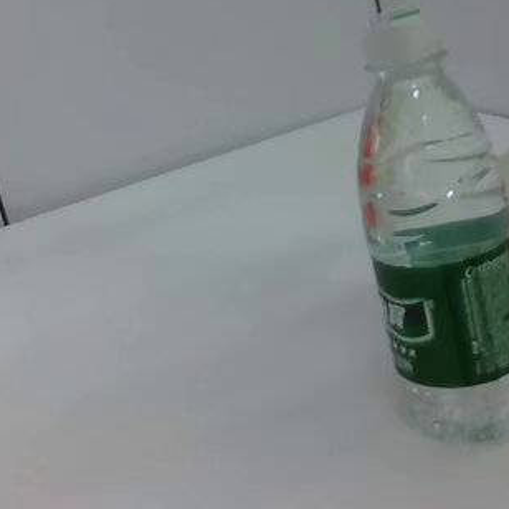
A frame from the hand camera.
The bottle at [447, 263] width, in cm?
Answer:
Probably around 5.9 centimeters.
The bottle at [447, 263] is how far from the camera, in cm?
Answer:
Depth: 39.6 centimeters.
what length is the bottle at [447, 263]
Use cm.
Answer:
Approximately 17.8 centimeters.
